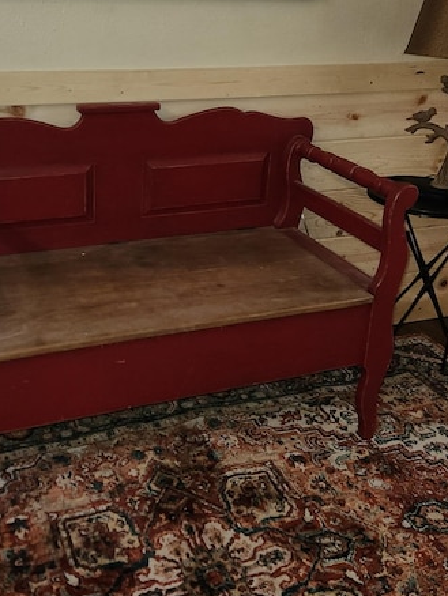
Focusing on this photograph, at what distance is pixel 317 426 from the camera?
2.25 metres

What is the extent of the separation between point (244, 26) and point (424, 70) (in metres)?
0.71

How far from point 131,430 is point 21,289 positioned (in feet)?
1.86

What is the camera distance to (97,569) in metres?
1.70

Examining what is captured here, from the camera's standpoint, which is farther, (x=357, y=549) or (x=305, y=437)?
(x=305, y=437)

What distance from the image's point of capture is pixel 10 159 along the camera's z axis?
1.95 meters

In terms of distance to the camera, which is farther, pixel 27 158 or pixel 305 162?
pixel 305 162

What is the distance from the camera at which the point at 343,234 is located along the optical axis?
8.45 ft

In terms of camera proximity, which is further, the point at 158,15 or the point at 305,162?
the point at 305,162

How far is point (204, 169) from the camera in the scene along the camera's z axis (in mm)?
2182

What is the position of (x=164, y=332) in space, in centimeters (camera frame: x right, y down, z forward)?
(-15, 8, 175)

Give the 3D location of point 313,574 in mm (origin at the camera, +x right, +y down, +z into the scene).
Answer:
(201, 627, 1753)

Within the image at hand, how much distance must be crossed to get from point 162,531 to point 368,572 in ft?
1.60

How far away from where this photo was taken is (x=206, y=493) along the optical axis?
6.39 feet

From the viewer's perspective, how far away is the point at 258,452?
6.92 ft

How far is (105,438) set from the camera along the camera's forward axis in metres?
2.10

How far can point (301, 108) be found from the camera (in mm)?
2324

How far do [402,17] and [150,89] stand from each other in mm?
920

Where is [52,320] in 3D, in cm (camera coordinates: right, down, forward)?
(-41, 5, 171)

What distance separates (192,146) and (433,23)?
2.61 feet

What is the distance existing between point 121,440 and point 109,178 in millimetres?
756
